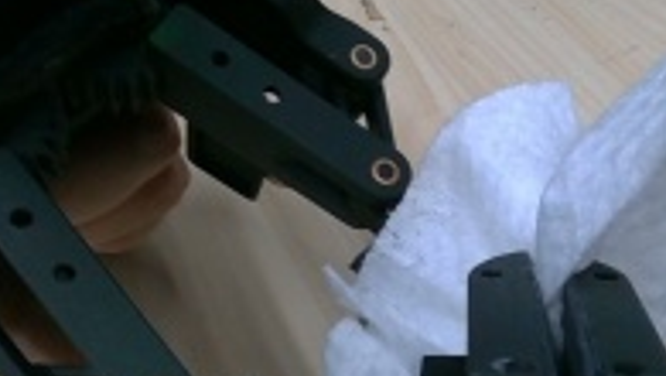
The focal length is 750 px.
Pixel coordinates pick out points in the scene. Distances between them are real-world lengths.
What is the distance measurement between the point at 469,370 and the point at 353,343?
1.16 inches

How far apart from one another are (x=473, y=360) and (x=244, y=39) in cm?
9.1

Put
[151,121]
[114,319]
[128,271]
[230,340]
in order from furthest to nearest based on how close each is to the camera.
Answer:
1. [128,271]
2. [230,340]
3. [151,121]
4. [114,319]

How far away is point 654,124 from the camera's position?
9.3cm

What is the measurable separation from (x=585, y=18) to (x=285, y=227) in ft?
0.466

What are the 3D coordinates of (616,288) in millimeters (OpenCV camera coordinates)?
(34, 12, 85)

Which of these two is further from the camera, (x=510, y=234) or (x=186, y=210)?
(x=186, y=210)

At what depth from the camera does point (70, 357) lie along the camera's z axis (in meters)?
0.122

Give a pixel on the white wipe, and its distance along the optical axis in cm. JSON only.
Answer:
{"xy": [633, 172], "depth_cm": 9.3}

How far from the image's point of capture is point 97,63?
0.133 meters

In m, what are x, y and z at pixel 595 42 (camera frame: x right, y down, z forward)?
(0.097, -0.054, 0.267)

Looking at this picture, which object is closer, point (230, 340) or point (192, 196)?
point (230, 340)

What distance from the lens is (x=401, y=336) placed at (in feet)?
0.322

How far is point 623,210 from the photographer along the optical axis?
9.4cm

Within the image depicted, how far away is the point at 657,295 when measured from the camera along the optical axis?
0.104 meters

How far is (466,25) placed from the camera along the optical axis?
0.934 feet

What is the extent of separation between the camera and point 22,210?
119mm

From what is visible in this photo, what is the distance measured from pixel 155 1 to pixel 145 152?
0.041 meters
